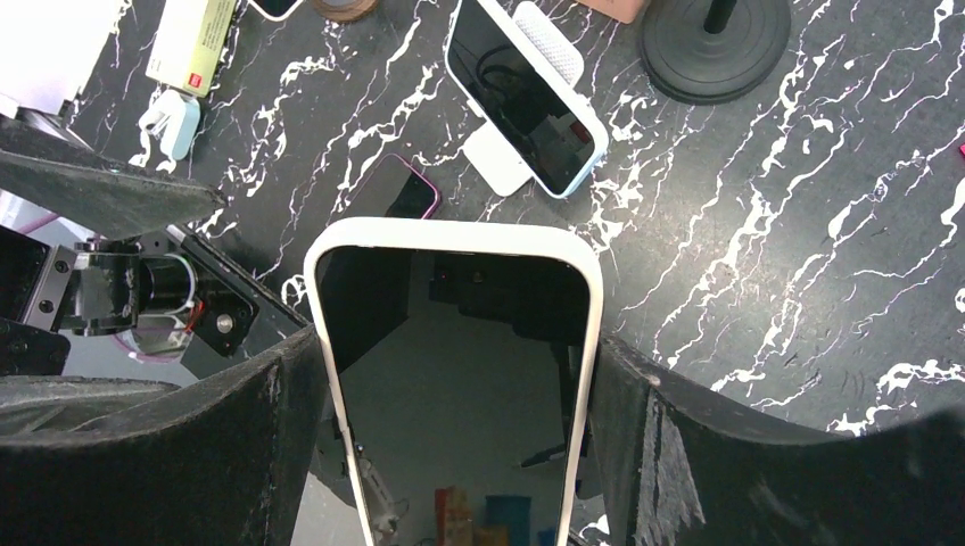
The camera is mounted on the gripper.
<question>Are you pointing at the phone at (508, 79) closely enough that the miss is under 4 centimeters? Answer yes or no.</question>
<answer>no</answer>
<question>How far must the end effector move forward until its tips are level with the phone at (508, 79)? Tell me briefly.</question>
<answer>The along-axis distance from the fingertips to the phone at (508, 79) works out to 24.7 centimeters.</answer>
